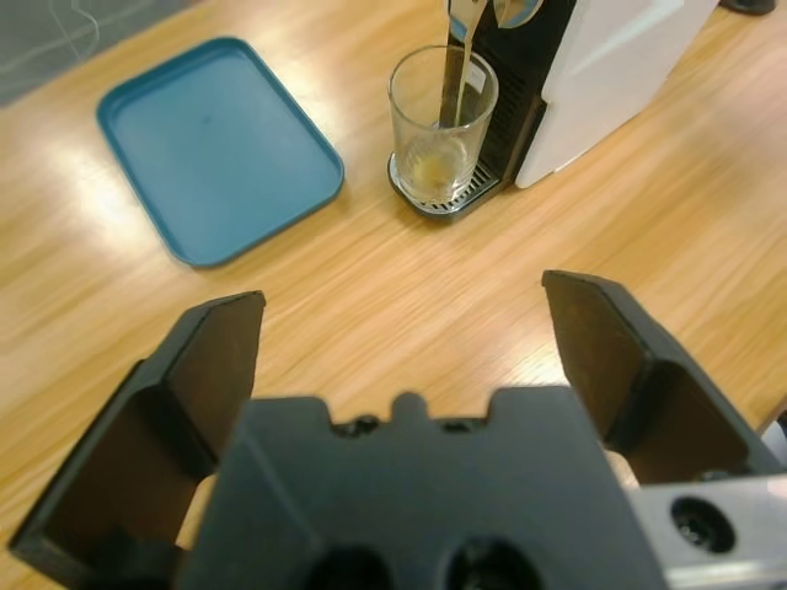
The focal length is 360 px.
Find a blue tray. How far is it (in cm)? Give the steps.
Pixel: (225, 162)
Edge pixels: (136, 193), (295, 104)
Size in the image = sqrt((295 - 136)**2 + (193 - 104)**2) = 182 px
True size ~ 17.2 cm
Depth = focal length * true size / size in the image = 360 * 17.2 / 182 = 34.0 cm
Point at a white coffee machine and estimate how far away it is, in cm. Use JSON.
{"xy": [581, 64], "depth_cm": 21.9}
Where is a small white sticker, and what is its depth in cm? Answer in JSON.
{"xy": [476, 79], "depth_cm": 25.2}
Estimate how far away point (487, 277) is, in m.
0.316
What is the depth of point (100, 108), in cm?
35.1
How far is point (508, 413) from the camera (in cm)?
5.3
